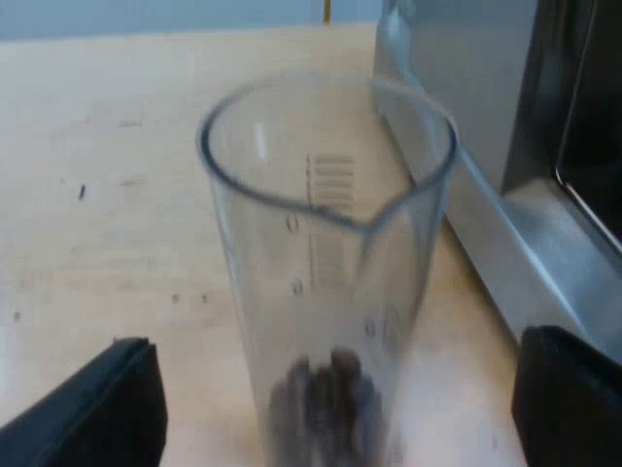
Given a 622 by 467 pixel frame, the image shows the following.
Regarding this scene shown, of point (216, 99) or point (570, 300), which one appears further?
point (216, 99)

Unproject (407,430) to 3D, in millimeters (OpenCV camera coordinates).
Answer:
(29, 60, 194)

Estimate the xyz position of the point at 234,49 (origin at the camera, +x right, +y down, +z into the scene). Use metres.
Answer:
(-0.061, -0.144, 0.427)

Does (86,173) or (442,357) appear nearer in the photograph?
(442,357)

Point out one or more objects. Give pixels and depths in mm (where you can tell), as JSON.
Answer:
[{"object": "espresso machine", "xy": [525, 224], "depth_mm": 195}, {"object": "measuring glass", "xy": [326, 243]}]

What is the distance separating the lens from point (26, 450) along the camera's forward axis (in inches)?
3.06

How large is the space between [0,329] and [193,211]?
0.096m

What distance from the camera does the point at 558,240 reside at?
0.186 m

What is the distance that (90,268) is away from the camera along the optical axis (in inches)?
9.84

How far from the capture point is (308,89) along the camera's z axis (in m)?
0.379

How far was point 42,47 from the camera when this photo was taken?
42.7 cm

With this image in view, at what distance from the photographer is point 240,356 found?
216 mm

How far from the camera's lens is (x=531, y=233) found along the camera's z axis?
19.1cm

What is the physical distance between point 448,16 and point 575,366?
7.13 inches

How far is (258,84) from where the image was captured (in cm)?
38.2

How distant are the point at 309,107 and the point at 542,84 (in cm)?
19.1

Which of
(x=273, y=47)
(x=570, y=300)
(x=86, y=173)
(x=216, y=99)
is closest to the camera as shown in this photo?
(x=570, y=300)

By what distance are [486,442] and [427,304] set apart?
0.062 meters
